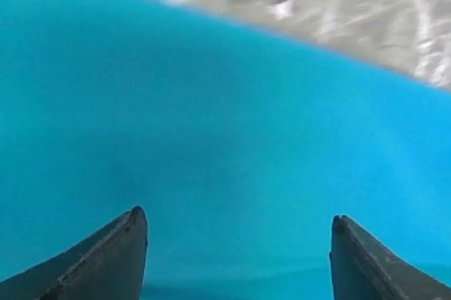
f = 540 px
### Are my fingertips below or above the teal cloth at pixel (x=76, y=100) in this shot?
below

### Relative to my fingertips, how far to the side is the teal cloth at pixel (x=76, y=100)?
left by 6.4 cm

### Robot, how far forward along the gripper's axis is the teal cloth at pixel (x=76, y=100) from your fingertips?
6.5 cm

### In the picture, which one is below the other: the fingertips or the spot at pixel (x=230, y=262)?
the spot at pixel (x=230, y=262)

